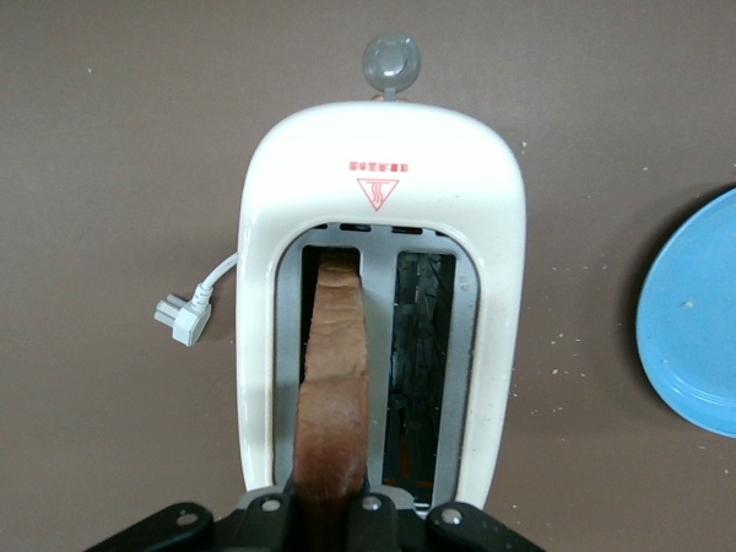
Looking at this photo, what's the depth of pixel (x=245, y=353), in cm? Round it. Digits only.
22

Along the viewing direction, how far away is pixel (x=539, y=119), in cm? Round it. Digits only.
34

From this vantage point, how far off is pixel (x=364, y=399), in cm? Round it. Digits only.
14

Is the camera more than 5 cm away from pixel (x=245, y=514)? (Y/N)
Y

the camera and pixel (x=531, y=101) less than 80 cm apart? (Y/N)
Y

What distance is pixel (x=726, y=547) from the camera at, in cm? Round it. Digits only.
40

